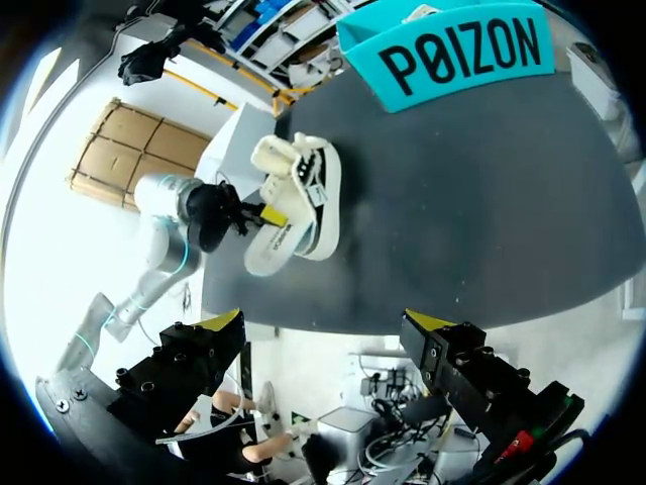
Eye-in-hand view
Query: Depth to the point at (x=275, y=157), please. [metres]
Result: 0.361 metres
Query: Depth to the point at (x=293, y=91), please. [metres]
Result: 1.785 metres
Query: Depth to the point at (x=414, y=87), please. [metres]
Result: 0.271 metres
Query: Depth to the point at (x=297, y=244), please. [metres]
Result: 0.304 metres
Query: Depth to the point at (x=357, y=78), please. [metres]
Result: 0.443 metres
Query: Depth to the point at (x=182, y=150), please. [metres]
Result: 1.293 metres
